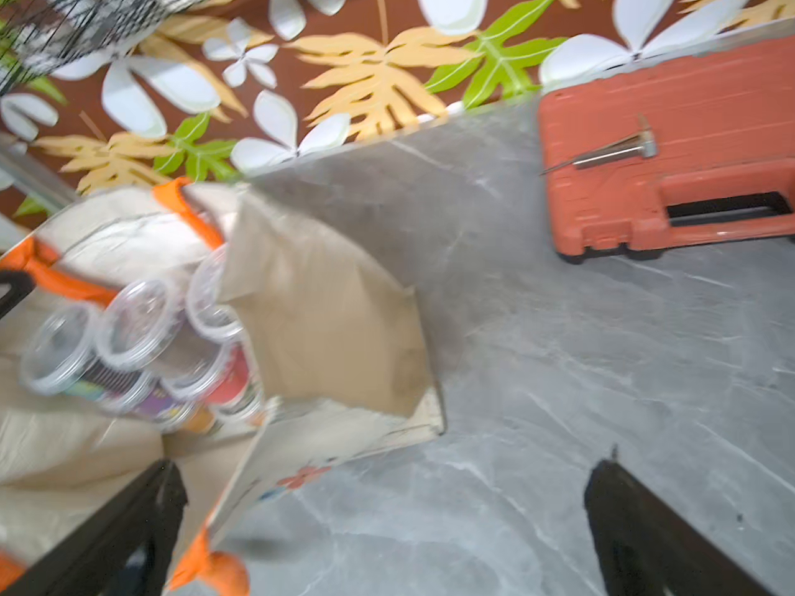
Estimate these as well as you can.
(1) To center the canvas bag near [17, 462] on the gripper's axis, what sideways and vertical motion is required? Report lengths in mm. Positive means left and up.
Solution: 270, -184
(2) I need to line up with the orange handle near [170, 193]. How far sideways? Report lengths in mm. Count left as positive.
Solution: 143
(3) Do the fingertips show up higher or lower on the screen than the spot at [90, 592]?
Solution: higher
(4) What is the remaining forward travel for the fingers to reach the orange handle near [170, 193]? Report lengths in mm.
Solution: 201
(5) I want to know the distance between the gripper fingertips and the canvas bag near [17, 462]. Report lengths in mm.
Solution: 357
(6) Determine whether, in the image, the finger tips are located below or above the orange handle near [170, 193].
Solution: below
